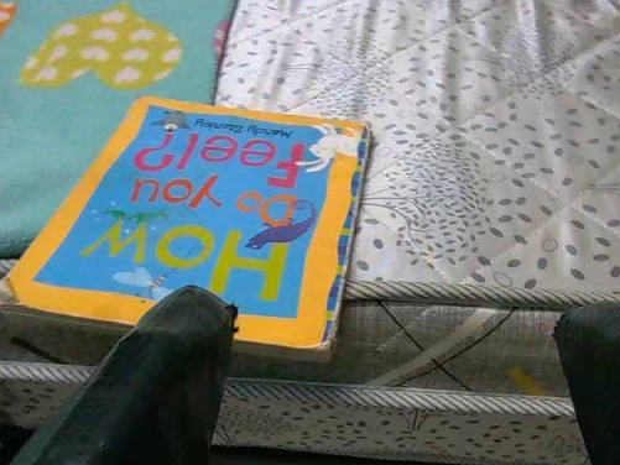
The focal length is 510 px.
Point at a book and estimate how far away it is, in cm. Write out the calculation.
Pixel: (228, 200)
Edge pixels: (66, 199), (351, 243)
Size in pixels = √((351 - 66)² + (243 - 199)²) = 288 px
Real size ≈ 16.4 cm
Distance = focal length · real size / size in pixels = 510 · 16.4 / 288 = 29.0 cm
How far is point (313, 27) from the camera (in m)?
0.424
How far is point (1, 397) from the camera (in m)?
0.331
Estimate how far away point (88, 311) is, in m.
0.245
